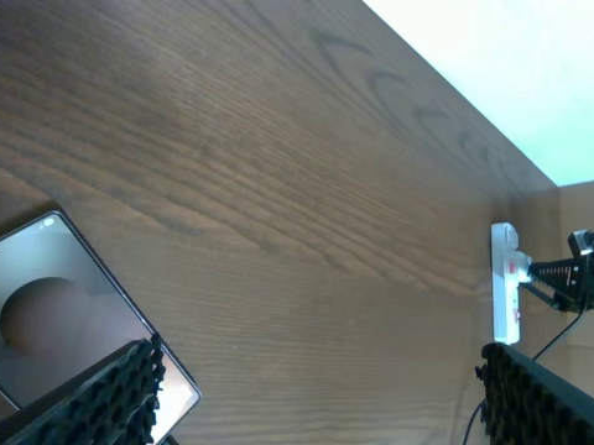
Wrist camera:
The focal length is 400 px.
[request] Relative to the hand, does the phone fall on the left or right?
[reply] Left.
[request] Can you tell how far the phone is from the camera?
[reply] Around 8.9 in.
